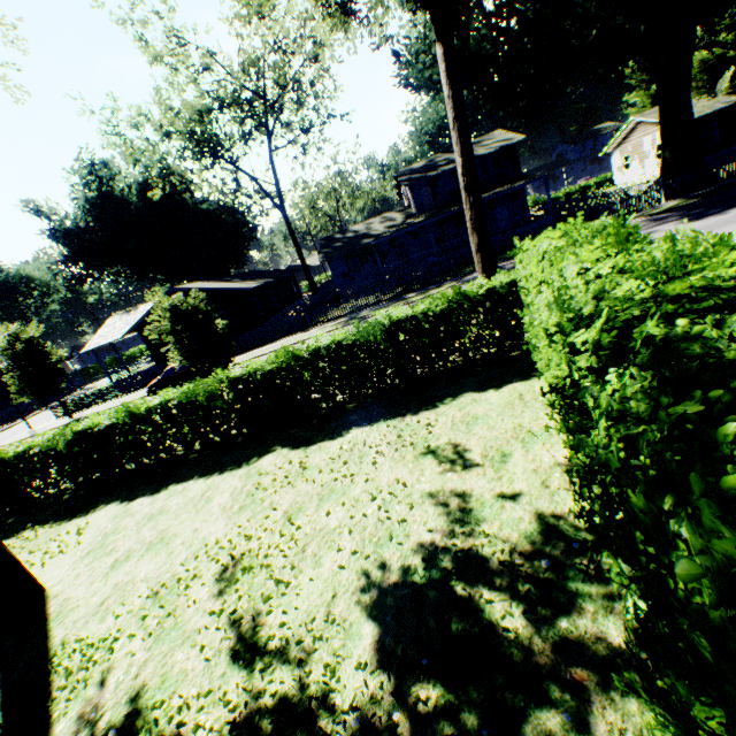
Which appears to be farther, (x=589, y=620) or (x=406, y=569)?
(x=406, y=569)

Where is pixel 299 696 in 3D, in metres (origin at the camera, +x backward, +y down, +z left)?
(-4.04, 3.60, 0.75)

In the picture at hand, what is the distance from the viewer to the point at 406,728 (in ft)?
11.3

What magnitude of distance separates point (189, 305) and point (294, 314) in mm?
14867

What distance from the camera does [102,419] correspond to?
37.8ft

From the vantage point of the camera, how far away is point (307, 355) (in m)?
10.6

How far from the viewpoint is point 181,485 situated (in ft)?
33.5

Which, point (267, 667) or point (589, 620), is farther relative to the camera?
point (267, 667)

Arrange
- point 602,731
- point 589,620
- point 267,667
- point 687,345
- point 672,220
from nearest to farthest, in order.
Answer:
1. point 687,345
2. point 602,731
3. point 589,620
4. point 267,667
5. point 672,220

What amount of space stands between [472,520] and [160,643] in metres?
4.92

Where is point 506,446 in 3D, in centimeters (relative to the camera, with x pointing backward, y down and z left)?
(-676, 145, -255)

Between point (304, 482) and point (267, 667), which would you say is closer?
point (267, 667)

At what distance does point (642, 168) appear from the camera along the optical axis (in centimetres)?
3762

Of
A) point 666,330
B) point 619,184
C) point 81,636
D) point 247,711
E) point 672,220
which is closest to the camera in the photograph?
point 666,330

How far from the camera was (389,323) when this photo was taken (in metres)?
10.0

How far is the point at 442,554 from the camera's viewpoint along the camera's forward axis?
5082mm

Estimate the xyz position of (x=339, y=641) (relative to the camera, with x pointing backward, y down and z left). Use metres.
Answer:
(-4.46, 3.31, 0.34)

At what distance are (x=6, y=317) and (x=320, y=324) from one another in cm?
8388

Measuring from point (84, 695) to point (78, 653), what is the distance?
99 centimetres

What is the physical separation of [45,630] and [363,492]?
6.14 metres

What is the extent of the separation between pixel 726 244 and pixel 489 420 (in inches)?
193

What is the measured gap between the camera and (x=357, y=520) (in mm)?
6348

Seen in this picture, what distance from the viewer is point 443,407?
9.02 meters
